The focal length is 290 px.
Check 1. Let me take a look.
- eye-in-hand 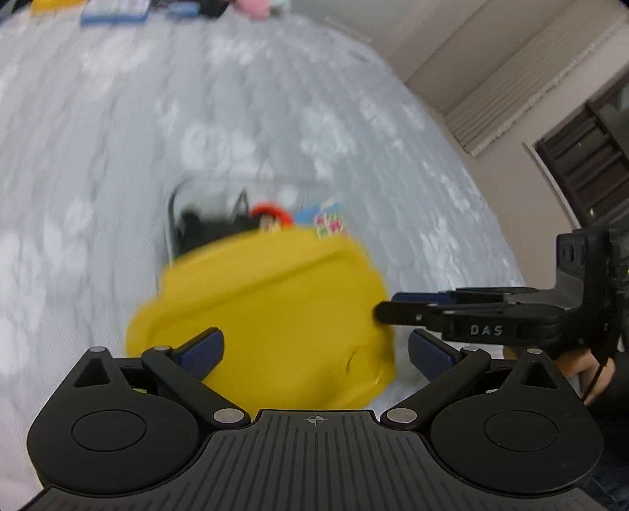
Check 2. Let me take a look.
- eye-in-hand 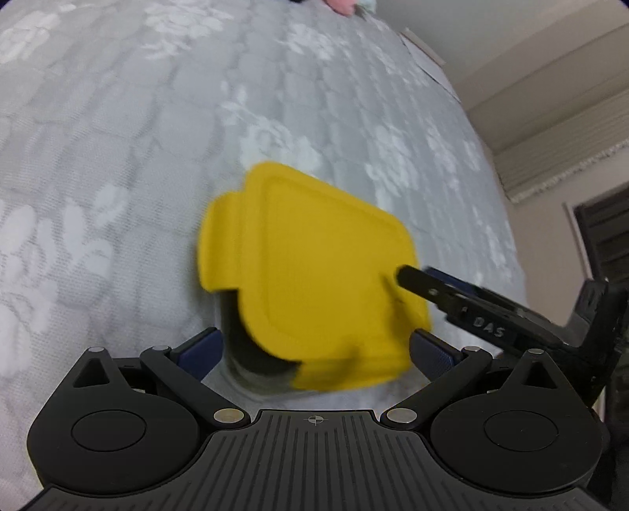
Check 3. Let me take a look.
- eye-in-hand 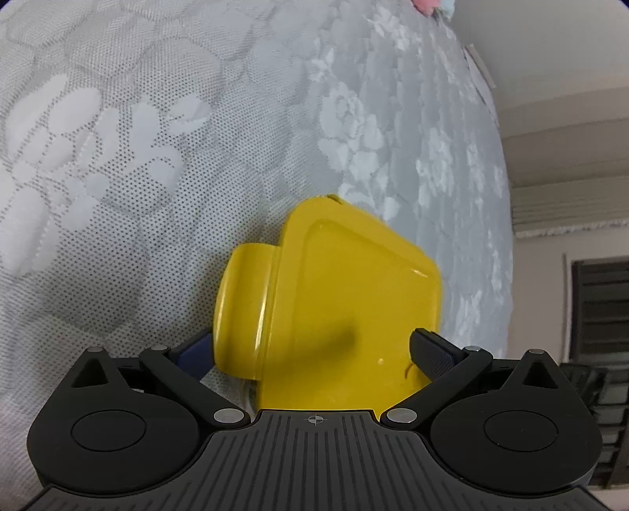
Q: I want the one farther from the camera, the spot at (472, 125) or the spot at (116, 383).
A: the spot at (472, 125)
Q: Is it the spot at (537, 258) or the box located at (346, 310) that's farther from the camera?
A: the spot at (537, 258)
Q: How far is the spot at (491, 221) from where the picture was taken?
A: 65.4cm
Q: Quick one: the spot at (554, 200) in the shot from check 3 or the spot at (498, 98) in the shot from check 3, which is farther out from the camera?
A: the spot at (554, 200) in the shot from check 3
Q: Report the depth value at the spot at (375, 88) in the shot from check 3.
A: 33.9cm
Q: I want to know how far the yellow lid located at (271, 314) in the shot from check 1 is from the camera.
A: 18.8cm
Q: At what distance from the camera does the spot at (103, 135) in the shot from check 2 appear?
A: 18.9cm
